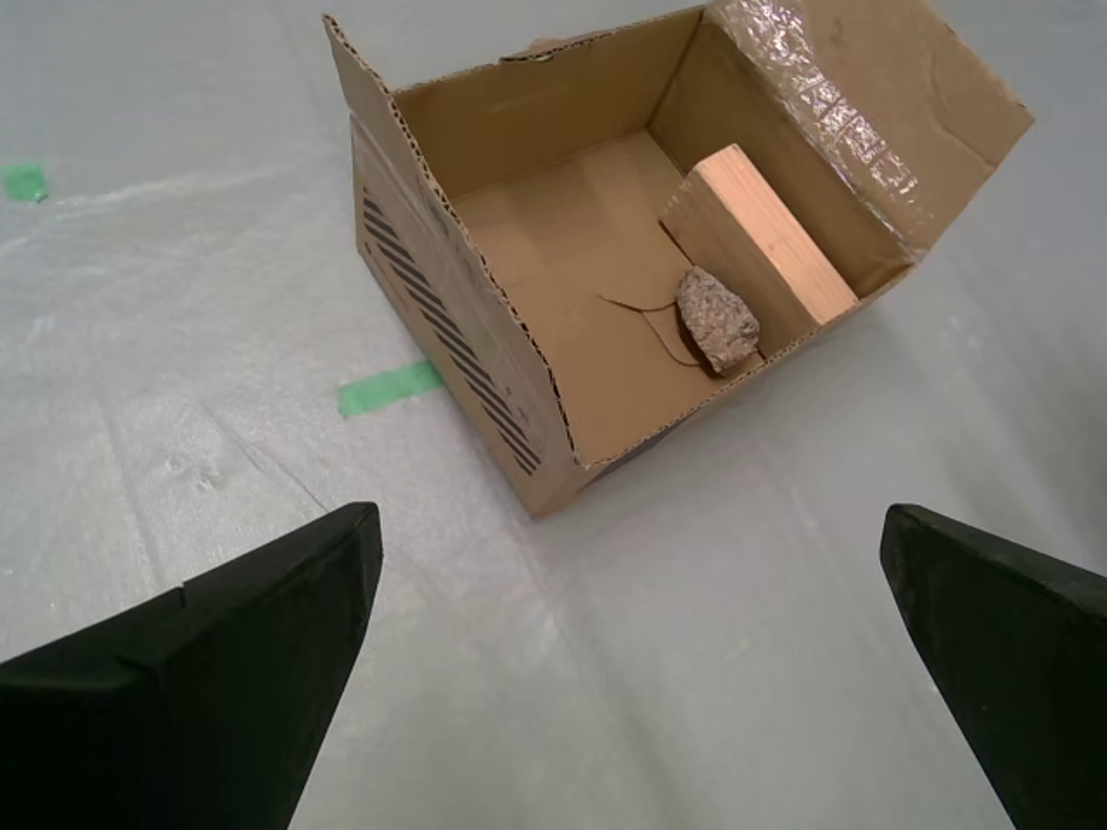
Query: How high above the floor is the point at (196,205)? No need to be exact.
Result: 0 centimeters
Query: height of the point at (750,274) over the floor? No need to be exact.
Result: 4 centimeters
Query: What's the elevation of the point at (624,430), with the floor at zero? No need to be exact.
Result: 0 centimeters
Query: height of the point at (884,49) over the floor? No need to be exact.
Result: 15 centimeters
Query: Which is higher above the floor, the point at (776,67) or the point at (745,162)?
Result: The point at (776,67)
